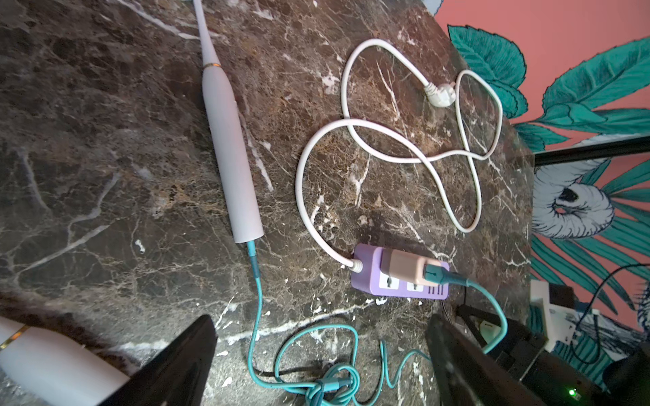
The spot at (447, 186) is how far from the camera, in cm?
~39.8 cm
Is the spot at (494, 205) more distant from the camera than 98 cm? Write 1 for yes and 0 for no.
0
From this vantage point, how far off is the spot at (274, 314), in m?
~0.217 m
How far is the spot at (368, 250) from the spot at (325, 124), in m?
~0.143 m
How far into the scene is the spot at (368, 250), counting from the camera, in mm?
~257 mm
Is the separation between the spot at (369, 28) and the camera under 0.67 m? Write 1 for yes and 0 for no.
1
